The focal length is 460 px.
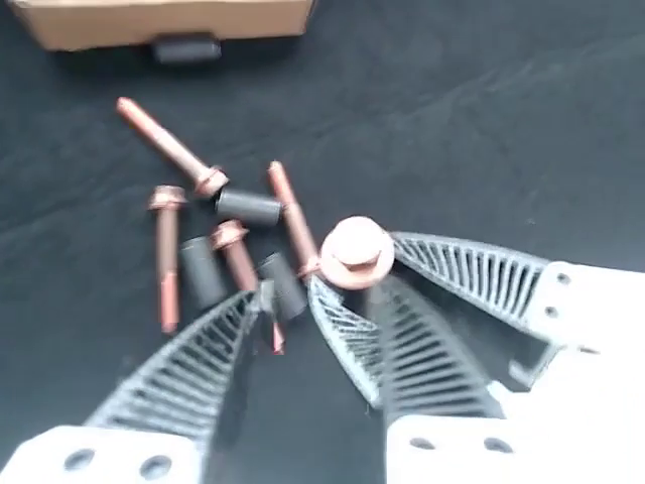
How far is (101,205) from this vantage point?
0.714 ft

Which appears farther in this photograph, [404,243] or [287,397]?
[287,397]

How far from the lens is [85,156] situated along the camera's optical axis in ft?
0.710

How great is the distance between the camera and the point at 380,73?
9.97 inches

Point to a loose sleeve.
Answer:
(283, 288)

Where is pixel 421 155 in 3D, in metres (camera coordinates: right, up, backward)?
(0.061, 0.044, -0.255)

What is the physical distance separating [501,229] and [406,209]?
5.9 centimetres

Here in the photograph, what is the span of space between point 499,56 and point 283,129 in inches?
5.44

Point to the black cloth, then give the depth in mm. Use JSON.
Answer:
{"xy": [484, 120], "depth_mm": 266}

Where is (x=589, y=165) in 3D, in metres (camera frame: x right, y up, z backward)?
(0.167, 0.042, -0.278)

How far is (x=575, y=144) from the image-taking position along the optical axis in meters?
0.277

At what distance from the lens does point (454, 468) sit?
0.224 ft

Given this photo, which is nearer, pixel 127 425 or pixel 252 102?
pixel 127 425

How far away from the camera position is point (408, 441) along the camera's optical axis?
0.074 m

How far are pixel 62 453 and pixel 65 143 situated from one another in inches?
7.09

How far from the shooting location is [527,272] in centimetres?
11.6

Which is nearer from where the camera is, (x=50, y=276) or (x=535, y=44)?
(x=50, y=276)

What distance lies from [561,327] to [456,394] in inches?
1.45

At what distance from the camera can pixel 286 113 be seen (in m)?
0.241
